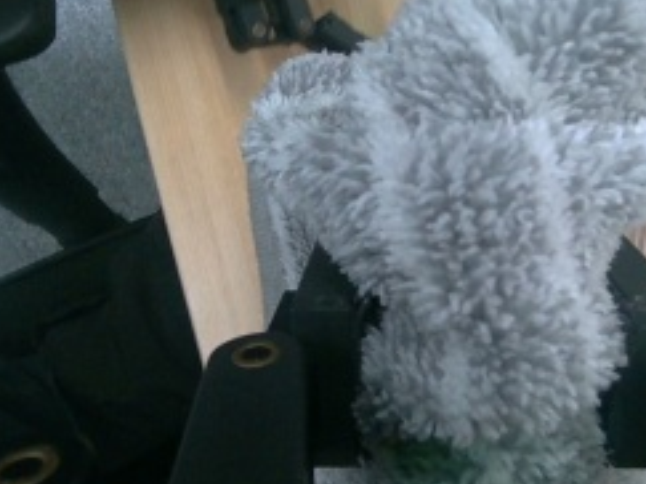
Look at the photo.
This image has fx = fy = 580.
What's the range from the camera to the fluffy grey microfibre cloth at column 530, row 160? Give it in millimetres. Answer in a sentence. The fluffy grey microfibre cloth at column 530, row 160 appears at a camera distance of 68 mm.
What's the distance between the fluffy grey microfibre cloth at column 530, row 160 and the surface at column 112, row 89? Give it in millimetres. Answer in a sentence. A straight line from the fluffy grey microfibre cloth at column 530, row 160 to the surface at column 112, row 89 would be 1104 mm long.
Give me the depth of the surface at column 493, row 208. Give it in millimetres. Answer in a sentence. The range from the camera to the surface at column 493, row 208 is 68 mm.
